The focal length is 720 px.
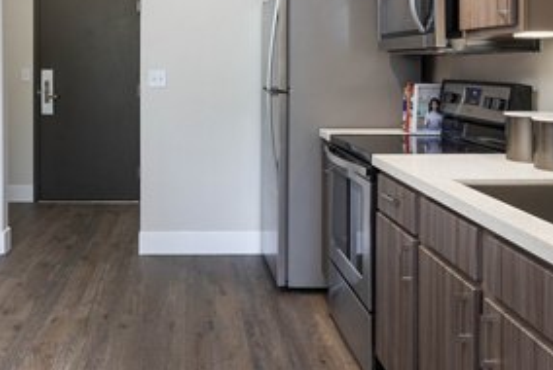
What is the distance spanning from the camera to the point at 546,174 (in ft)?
7.40

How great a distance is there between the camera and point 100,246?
476cm

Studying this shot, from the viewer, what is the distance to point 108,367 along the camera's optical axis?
2.83 m

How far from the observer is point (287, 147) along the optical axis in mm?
3759

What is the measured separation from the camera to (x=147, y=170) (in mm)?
4478

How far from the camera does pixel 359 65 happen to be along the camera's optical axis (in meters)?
3.76

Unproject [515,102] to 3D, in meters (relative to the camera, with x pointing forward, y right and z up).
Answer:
(2.87, 0.90, 0.32)

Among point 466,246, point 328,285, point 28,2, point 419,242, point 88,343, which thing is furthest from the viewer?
point 28,2

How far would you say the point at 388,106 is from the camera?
381 cm

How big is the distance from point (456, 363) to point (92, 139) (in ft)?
15.9

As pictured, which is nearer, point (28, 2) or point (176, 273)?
point (176, 273)

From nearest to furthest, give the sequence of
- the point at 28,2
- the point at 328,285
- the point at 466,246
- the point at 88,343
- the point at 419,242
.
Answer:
the point at 466,246
the point at 419,242
the point at 88,343
the point at 328,285
the point at 28,2

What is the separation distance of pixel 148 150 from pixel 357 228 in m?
1.94

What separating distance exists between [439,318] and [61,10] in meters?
4.97

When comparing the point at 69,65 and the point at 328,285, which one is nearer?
the point at 328,285

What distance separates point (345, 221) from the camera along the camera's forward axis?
10.3 ft

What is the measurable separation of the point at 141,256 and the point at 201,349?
1.57 m

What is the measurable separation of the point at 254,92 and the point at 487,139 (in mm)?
1834

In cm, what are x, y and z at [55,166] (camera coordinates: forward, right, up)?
(623, -196, 16)

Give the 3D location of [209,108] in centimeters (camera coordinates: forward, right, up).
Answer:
(450, -42, 48)

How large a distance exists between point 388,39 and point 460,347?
192cm

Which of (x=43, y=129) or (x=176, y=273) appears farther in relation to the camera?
(x=43, y=129)

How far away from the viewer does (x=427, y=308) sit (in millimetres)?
2128
